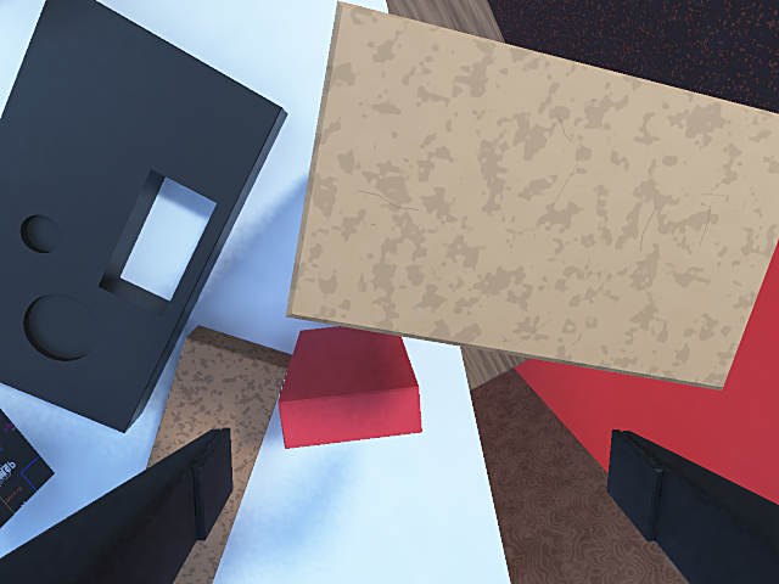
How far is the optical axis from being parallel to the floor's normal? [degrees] around 14°
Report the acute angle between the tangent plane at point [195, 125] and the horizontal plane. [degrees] around 0°
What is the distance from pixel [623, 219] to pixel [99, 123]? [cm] around 22.8 centimeters
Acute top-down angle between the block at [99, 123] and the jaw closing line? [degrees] around 62°
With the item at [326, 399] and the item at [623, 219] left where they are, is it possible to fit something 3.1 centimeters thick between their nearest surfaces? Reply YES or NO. YES
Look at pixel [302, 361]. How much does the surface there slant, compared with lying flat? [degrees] around 90°
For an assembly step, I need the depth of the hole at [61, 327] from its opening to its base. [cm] around 0.4 centimeters
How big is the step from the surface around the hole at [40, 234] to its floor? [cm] around 0.5 centimeters
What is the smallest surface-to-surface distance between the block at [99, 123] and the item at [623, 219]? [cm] around 3.0 centimeters
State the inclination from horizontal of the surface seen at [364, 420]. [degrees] around 0°
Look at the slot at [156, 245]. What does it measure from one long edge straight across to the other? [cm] around 3.2 centimeters
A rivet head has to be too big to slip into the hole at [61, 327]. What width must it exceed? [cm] around 3.4 centimeters
